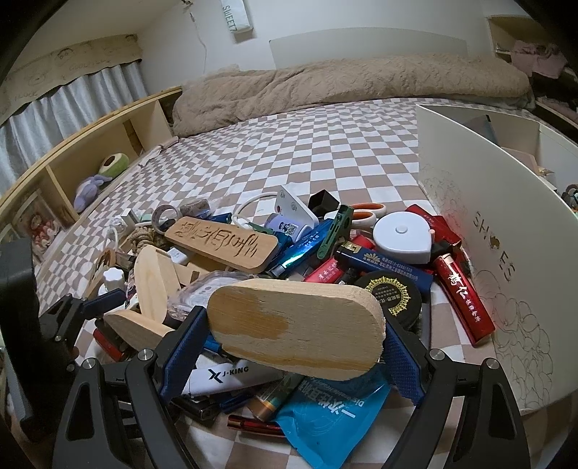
Next, the distance between the checked bedspread at column 324, row 144 and the spot at pixel column 309, row 87.
569 mm

How far off is the blue packet at column 324, row 411 from whoever took this picture?
89 mm

distance from camera to the flat oval wooden block at column 296, row 324?
89 mm

At what distance from the camera does the spot at pixel column 309, row 87 appear?
772 mm

Depth difference? the spot at pixel column 227, row 435 vs. the spot at pixel column 150, row 351.
41 mm

Can you tell how far the checked bedspread at column 324, row 144 is from the camera?
441 mm

What's the camera depth reading for the spot at pixel column 363, row 238?
193 mm

So how far away from us is the spot at pixel column 251, row 166 in this picture?
450 mm

